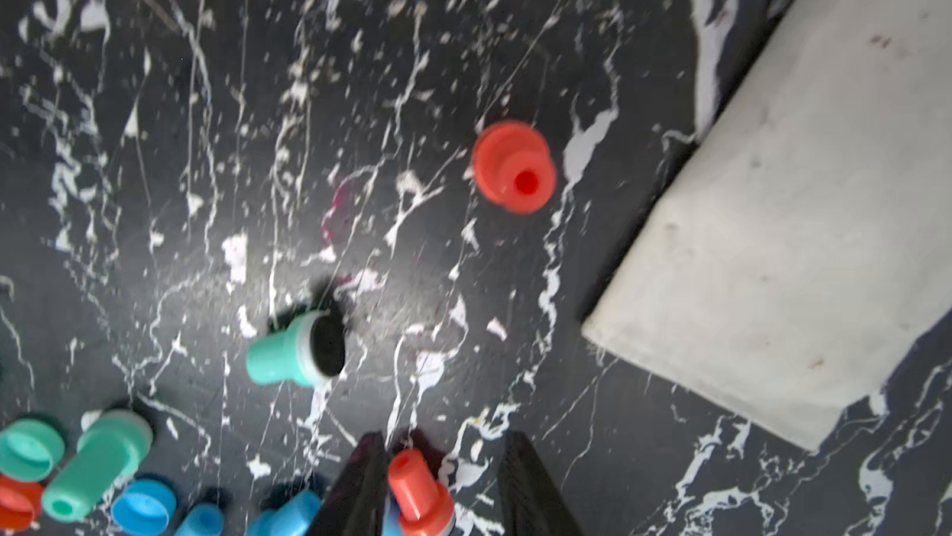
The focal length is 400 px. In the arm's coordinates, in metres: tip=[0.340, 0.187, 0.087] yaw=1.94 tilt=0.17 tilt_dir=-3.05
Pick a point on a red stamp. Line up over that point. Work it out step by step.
Red stamp: at (418, 494)
Where the gripper would land: (441, 298)
Offset right in the picture ≈ -0.010 m
Offset up in the picture ≈ -0.082 m
Picture right, in the arm's axes = (cos(yaw), sin(yaw)) = (cos(1.94), sin(1.94)) = (-0.361, 0.933)
Picture up, in the arm's axes = (-sin(yaw), cos(yaw)) = (-0.933, -0.361)
Move = offset right × picture right + offset up × picture up = -0.010 × (-0.361, 0.933) + (-0.082) × (-0.933, -0.361) = (0.080, 0.020) m
Goal = tip + move = (0.340, 0.187) + (0.080, 0.020) = (0.420, 0.207) m
Distance to move = √(0.080² + 0.020²) = 0.082 m
Already lined up (within 0.02 m)? 0.082 ≥ 0.02, so no
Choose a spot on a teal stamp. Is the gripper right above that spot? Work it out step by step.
Teal stamp: at (294, 349)
Where the gripper would land: (441, 298)
Offset right in the picture ≈ -0.054 m
Offset up in the picture ≈ -0.006 m
Picture right, in the arm's axes = (cos(yaw), sin(yaw)) = (cos(1.94), sin(1.94)) = (-0.361, 0.933)
Picture up, in the arm's axes = (-sin(yaw), cos(yaw)) = (-0.933, -0.361)
Move = offset right × picture right + offset up × picture up = -0.054 × (-0.361, 0.933) + (-0.006) × (-0.933, -0.361) = (0.025, -0.048) m
Goal = tip + move = (0.340, 0.187) + (0.025, -0.048) = (0.365, 0.139) m
Distance to move = √(0.025² + (-0.048)²) = 0.054 m
Lined up (within 0.02 m)? 0.054 ≥ 0.02, so no
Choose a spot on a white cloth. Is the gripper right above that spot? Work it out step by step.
White cloth: at (818, 205)
Where the gripper would land: (441, 298)
Offset right in the picture ≈ 0.145 m
Offset up in the picture ≈ 0.039 m
Picture right, in the arm's axes = (cos(yaw), sin(yaw)) = (cos(1.94), sin(1.94)) = (-0.361, 0.933)
Picture up, in the arm's axes = (-sin(yaw), cos(yaw)) = (-0.933, -0.361)
Move = offset right × picture right + offset up × picture up = 0.145 × (-0.361, 0.933) + 0.039 × (-0.933, -0.361) = (-0.089, 0.121) m
Goal = tip + move = (0.340, 0.187) + (-0.089, 0.121) = (0.251, 0.308) m
Distance to move = √((-0.089)² + 0.121²) = 0.150 m
Lined up (within 0.02 m)? 0.150 ≥ 0.02, so no
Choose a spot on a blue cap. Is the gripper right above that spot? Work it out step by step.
Blue cap: at (141, 505)
Where the gripper would land: (441, 298)
Offset right in the picture ≈ -0.148 m
Offset up in the picture ≈ -0.105 m
Picture right, in the arm's axes = (cos(yaw), sin(yaw)) = (cos(1.94), sin(1.94)) = (-0.361, 0.933)
Picture up, in the arm's axes = (-sin(yaw), cos(yaw)) = (-0.933, -0.361)
Move = offset right × picture right + offset up × picture up = -0.148 × (-0.361, 0.933) + (-0.105) × (-0.933, -0.361) = (0.151, -0.100) m
Goal = tip + move = (0.340, 0.187) + (0.151, -0.100) = (0.491, 0.087) m
Distance to move = √(0.151² + (-0.100)²) = 0.181 m
Lined up (within 0.02 m)? 0.181 ≥ 0.02, so no
